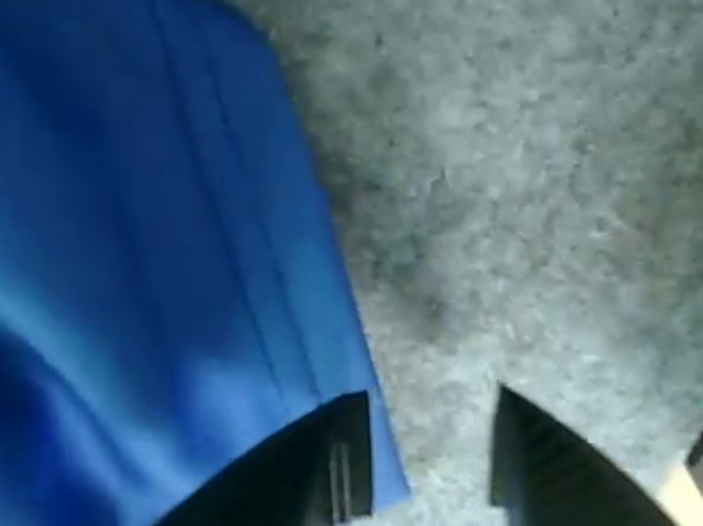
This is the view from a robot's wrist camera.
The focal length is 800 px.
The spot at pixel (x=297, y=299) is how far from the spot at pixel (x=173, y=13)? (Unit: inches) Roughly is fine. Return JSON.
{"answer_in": 2}
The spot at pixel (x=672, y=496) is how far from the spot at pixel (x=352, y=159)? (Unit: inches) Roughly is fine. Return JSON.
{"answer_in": 4}
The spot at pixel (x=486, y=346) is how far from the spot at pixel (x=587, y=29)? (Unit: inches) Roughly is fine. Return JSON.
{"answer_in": 2}
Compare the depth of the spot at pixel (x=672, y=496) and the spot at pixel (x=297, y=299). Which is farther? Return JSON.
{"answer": "spot at pixel (x=672, y=496)"}
